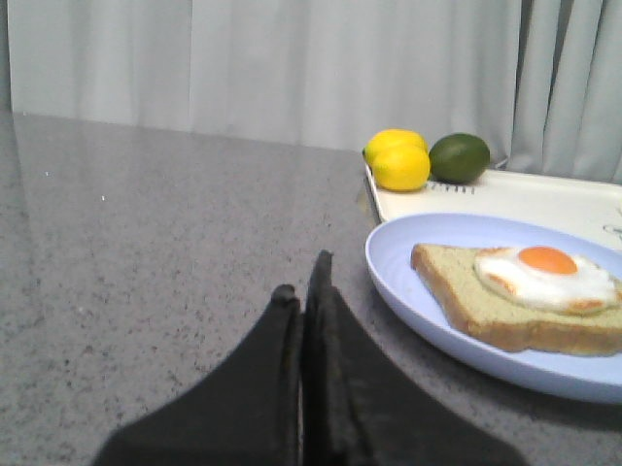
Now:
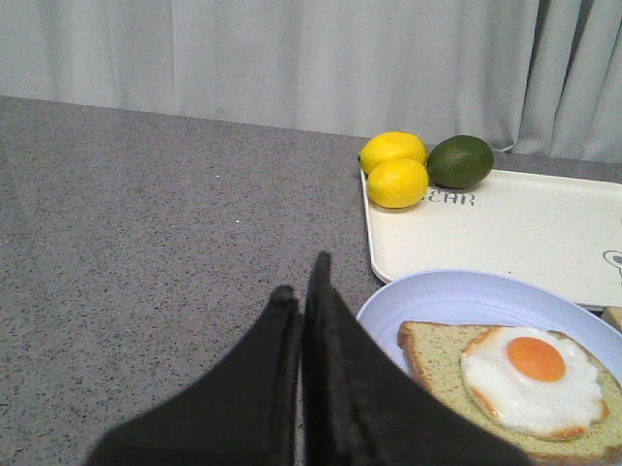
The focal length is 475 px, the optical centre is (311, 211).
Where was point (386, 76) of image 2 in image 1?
[385, 93]
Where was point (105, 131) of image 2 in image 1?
[123, 137]
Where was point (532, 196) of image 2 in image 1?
[529, 190]
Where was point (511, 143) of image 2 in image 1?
[505, 156]
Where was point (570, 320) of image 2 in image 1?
[577, 252]
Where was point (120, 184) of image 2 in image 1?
[137, 166]
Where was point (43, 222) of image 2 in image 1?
[65, 184]
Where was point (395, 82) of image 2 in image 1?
[393, 99]
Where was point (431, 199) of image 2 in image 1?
[433, 189]
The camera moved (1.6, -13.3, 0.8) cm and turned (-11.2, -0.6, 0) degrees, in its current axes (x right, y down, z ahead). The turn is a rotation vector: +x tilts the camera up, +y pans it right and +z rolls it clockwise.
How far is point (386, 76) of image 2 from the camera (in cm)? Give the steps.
Same point in image 1: (385, 93)
Lens distortion: small
Corrected for the turn = (385, 93) rotated by (11.2, 0.6, 0) degrees = (396, -12)
Shift in y = -12 − 76 = -88 px
Pixels from centre = -12 − 211 = -223 px
Depth = (focal length × move down − pixels from centre × move ahead) / shift = (475 × (-13.3) − (-223) × 0.8) / (-88) = (-6317.5 − (-178.4)) / (-88) = -6139.1 / (-88) = 69.8 cm
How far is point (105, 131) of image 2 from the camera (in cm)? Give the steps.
Same point in image 1: (123, 137)
Lens distortion: small
Corrected for the turn = (123, 137) rotated by (11.2, 0.6, 0) degrees = (119, 38)
Shift in y = 38 − 131 = -93 px
Pixels from centre = 38 − 211 = -173 px
Depth = (focal length × move down − pixels from centre × move ahead) / shift = (475 × (-13.3) − (-173) × 0.8) / (-93) = (-6317.5 − (-138.4)) / (-93) = -6179.1 / (-93) = 66.4 cm
